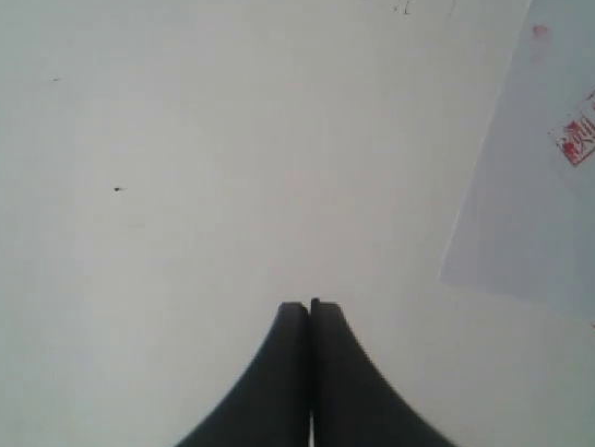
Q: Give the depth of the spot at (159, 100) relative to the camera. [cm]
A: Around 22.5 cm
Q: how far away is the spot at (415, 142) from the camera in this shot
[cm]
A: Around 22.8 cm
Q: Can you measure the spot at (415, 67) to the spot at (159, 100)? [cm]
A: Around 10.8 cm
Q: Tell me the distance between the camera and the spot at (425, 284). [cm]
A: Around 23.3 cm
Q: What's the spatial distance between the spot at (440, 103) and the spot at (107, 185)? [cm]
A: Around 14.5 cm
